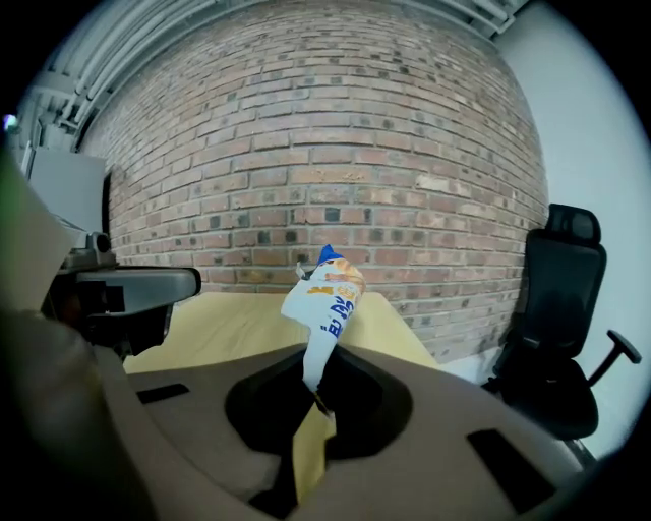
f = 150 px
1. Is it more than 0.9 m from the camera to pixel (x=414, y=156)? Yes or no?
No
2. How much distance separates the camera from pixel (x=466, y=253)?
Roughly 0.437 m.
3. i need the depth for pixel (x=364, y=178)
Roughly 0.393 m.
4. what's the real distance pixel (x=267, y=348) to pixel (x=432, y=296)
About 0.537 m apart.
5. How far does pixel (x=267, y=348) lie from the point of view of this shot?
Close to 0.235 m.
6. camera to pixel (x=432, y=296) distance pls
Looks like 0.476 m.
7. Along the viewing direction, how far away is pixel (x=218, y=161)?
Pixel (x=218, y=161) sits about 0.378 m away.
8. What's the range from the camera to pixel (x=327, y=207)?
Depth: 0.415 m.
